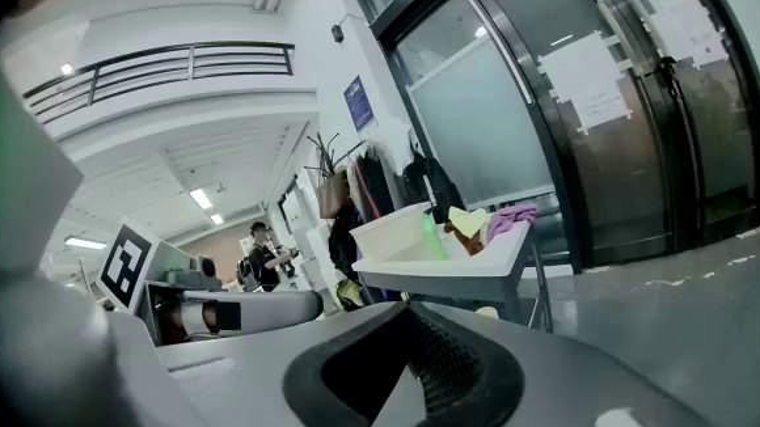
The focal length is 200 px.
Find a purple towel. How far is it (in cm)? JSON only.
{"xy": [502, 222], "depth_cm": 60.9}
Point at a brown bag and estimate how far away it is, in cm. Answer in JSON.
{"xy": [333, 194], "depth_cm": 138.4}
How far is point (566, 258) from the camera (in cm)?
125.9
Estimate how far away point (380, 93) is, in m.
1.517
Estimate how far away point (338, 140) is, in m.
2.069
